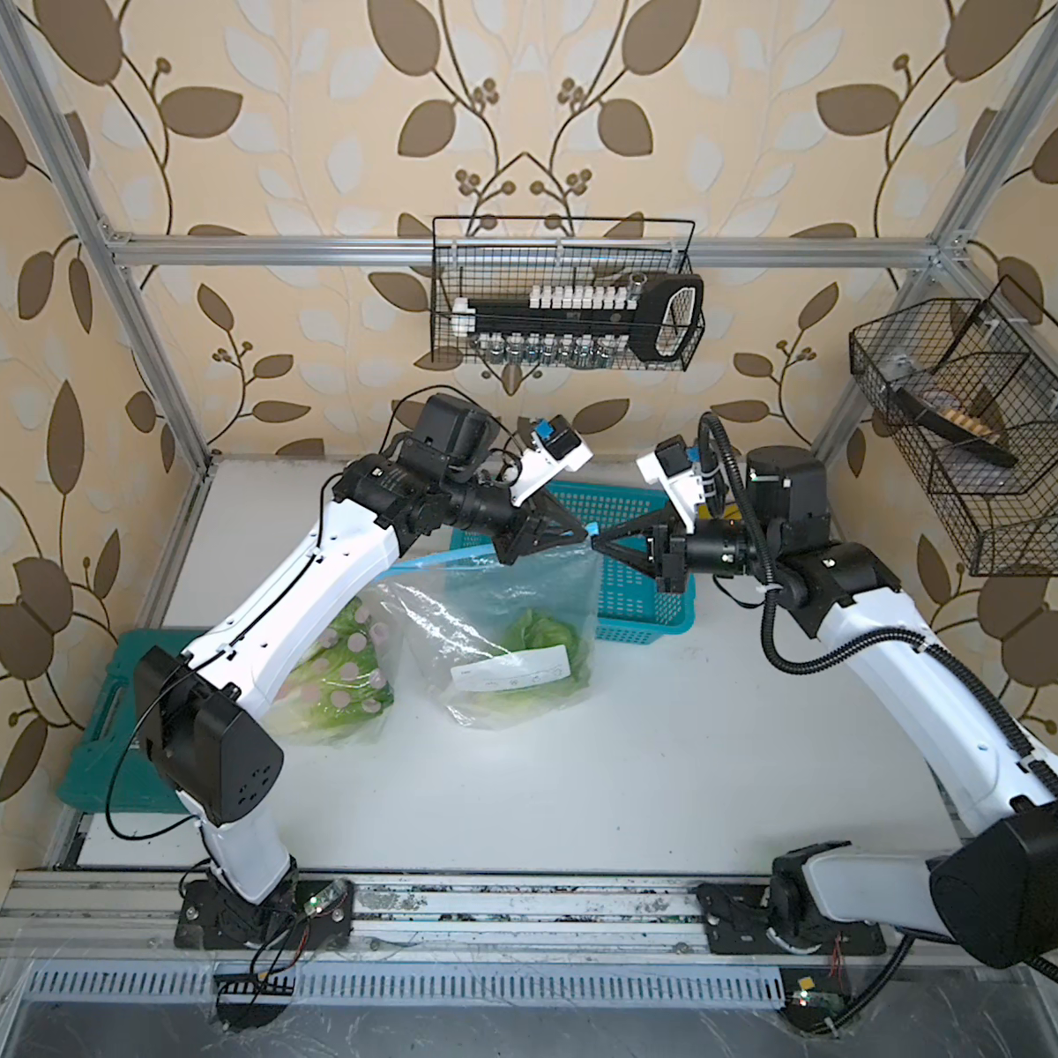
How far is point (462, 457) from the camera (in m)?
0.608
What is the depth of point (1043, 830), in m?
0.392
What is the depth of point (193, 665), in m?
0.459
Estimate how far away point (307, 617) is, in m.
0.490
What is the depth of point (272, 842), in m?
0.625
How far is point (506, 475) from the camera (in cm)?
68.6
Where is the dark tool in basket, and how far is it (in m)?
(986, 448), 0.761 m
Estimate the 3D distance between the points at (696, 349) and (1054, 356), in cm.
39.7
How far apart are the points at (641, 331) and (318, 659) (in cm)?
61.9
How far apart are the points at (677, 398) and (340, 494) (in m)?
0.799
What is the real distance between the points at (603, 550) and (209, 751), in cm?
43.5
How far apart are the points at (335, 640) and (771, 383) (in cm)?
85.1
